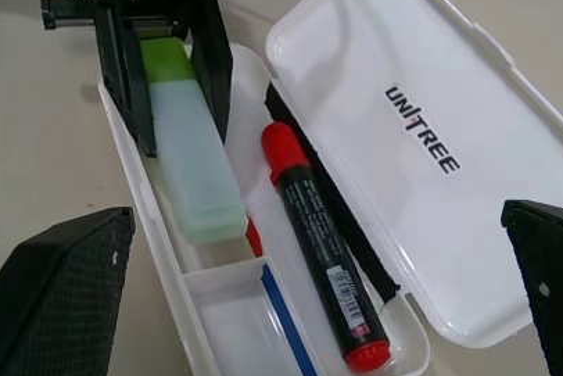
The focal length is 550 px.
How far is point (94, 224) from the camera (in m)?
0.086
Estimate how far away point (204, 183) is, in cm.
22.4
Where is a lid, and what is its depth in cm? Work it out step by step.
Position in the image: (425, 124)
Edge pixels: (358, 221), (519, 75)
Apparent size = sqrt((519 - 358)^2 + (221 - 75)^2) = 217 px
Actual size: about 9.1 cm
Depth = focal length * actual size / apparent size = 550 * 9.1 / 217 = 23.1 cm
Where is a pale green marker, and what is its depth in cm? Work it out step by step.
Position in the image: (203, 186)
Edge pixels: (157, 149), (216, 132)
Apparent size = sqrt((216 - 157)^2 + (149 - 132)^2) = 61 px
Actual size: about 2.6 cm
Depth = focal length * actual size / apparent size = 550 * 2.6 / 61 = 23.4 cm
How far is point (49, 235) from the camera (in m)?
0.078
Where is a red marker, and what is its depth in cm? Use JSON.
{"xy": [362, 340], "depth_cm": 20.8}
